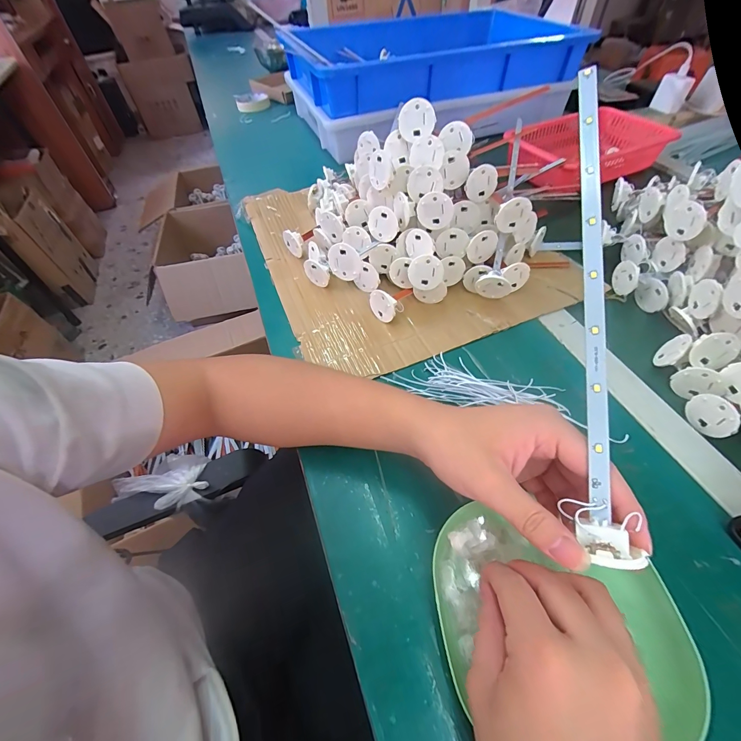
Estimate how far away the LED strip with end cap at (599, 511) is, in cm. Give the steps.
Edge pixels: (580, 74), (630, 569)
Actual size: about 28.0 cm
Size in the image = sqrt((630 - 580)^2 + (569 - 74)^2) = 498 px
Focal length: about 350 px
Distance from the camera = focal length * actual size / size in the image = 350 * 28.0 / 498 = 19.7 cm
